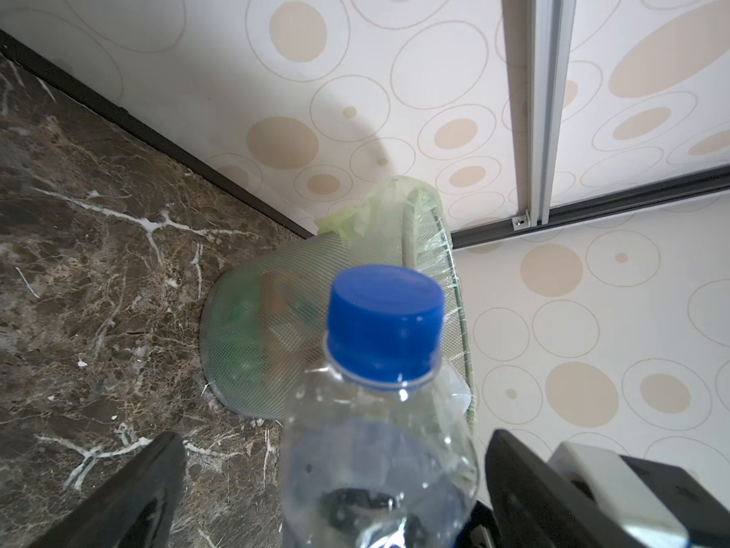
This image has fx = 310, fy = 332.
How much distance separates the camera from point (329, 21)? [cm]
29.7 cm
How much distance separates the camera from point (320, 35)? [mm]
308 mm
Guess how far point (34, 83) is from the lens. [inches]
9.8 in
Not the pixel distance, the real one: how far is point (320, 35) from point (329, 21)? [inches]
0.6 in
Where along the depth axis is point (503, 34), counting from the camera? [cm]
32.8 cm
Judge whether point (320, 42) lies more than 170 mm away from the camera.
yes
